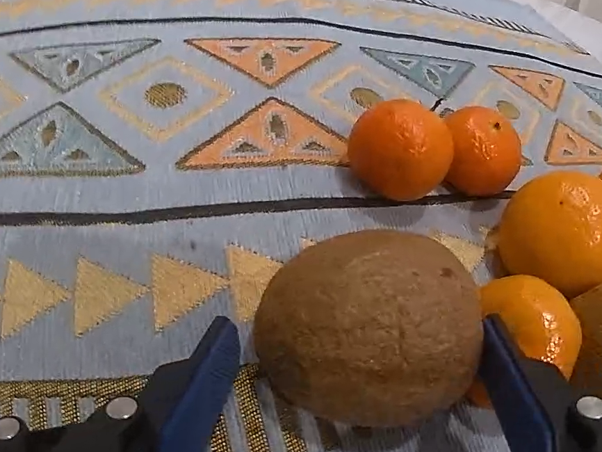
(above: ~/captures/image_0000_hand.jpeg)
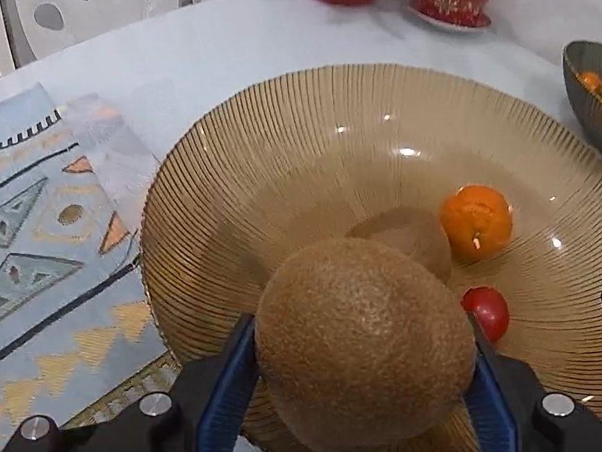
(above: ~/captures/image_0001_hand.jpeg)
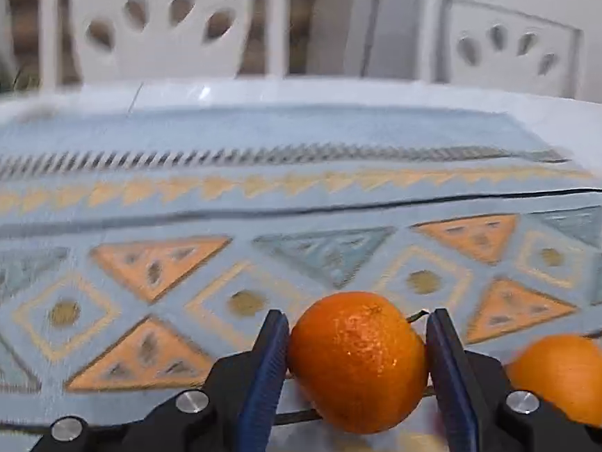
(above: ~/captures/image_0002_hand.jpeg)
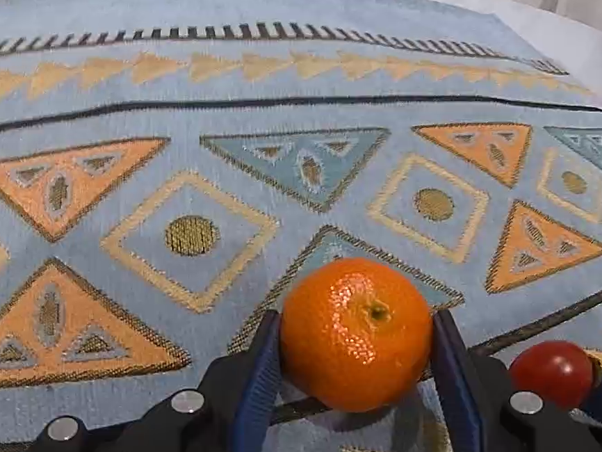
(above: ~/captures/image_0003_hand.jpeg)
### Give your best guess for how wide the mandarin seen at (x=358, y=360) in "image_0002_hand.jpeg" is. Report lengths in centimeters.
approximately 3.6 cm

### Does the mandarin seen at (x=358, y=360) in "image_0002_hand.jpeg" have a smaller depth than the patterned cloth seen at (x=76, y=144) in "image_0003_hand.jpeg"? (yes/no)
yes

